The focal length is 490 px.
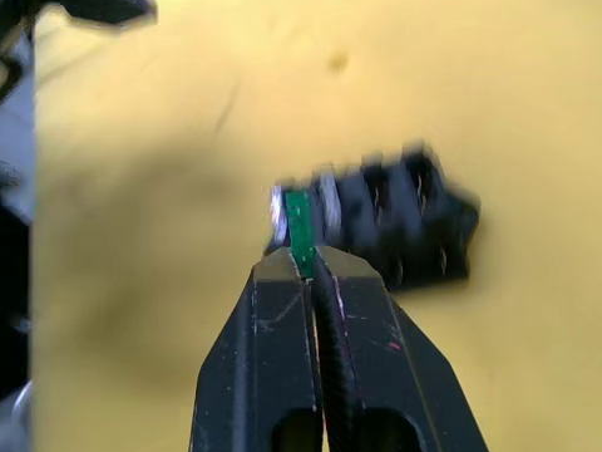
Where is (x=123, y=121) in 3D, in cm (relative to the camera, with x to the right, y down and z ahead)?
(-10.2, -6.0, 27.7)

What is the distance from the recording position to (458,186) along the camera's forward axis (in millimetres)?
194

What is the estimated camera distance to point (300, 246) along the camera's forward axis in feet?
0.317

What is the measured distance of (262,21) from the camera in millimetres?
277

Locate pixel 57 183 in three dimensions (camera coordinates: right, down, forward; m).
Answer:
(-0.139, -0.024, 0.273)

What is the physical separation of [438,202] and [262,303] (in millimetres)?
111

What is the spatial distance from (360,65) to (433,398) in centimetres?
20.2

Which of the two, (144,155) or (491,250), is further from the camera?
(144,155)

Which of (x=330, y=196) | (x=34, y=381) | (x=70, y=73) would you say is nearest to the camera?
(x=330, y=196)

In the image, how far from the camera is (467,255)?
177 millimetres

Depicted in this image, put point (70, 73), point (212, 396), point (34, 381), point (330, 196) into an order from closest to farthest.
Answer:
point (212, 396), point (330, 196), point (34, 381), point (70, 73)

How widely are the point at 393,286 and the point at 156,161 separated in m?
0.142

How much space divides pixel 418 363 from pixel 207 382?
27mm

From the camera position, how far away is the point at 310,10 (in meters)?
0.268

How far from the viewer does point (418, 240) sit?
0.553 feet

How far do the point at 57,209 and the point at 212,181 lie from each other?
9.7cm

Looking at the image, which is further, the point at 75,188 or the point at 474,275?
the point at 75,188

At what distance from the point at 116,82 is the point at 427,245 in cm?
22.3

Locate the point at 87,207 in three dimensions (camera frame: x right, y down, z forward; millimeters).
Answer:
(-113, -9, 255)

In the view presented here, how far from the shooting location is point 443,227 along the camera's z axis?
0.169m

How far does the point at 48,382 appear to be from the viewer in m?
0.214

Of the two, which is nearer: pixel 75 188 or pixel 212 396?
pixel 212 396

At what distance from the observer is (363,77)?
9.24 inches
